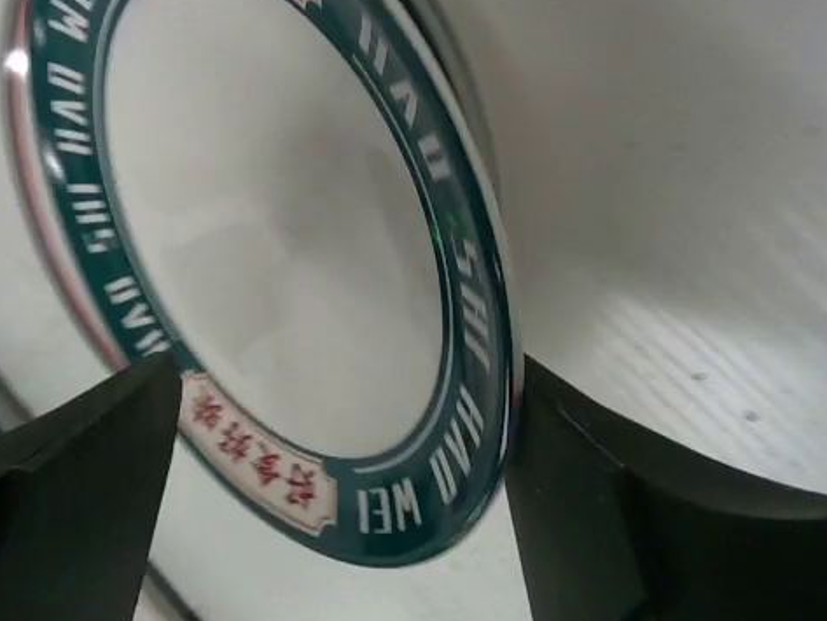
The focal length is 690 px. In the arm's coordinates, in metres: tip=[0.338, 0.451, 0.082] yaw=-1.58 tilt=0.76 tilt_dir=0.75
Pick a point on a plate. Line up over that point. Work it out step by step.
Plate: at (259, 196)
Spot straight below the gripper: (408, 311)
Gap right in the image ≈ -0.049 m
Gap up in the image ≈ 0.023 m
Image right, in the arm's axes = (cos(yaw), sin(yaw)) = (cos(-1.58), sin(-1.58)) = (-0.009, -1.000)
Image up, in the arm's axes = (-sin(yaw), cos(yaw)) = (1.000, -0.009)
Move = gap right × image right + gap up × image up = -0.049 × (-0.009, -1.000) + 0.023 × (1.000, -0.009) = (0.023, 0.049) m
New position = tip + move = (0.338, 0.451) + (0.023, 0.049) = (0.361, 0.500) m
Length of the move = √(0.023² + 0.049²) = 0.054 m
Lined up to begin with (within 0.02 m)? 0.054 ≥ 0.02, so no
